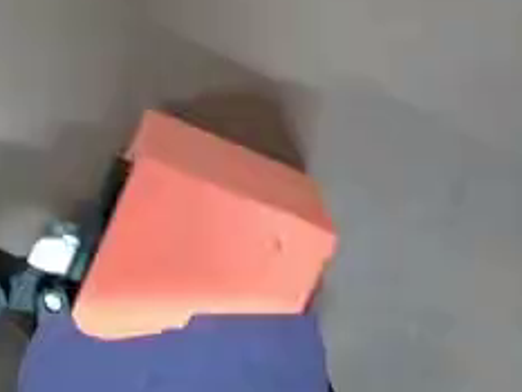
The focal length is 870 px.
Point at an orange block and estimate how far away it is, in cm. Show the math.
Pixel: (220, 229)
Endpoints: (113, 219), (314, 288)
Size in pixels = sqrt((314 - 113)**2 + (288 - 219)**2) = 213 px
True size ~ 4.8 cm
Depth = focal length * true size / size in pixels = 870 * 4.8 / 213 = 19.6 cm
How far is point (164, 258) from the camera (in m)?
0.193
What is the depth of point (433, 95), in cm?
30.1
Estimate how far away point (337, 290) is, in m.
0.315
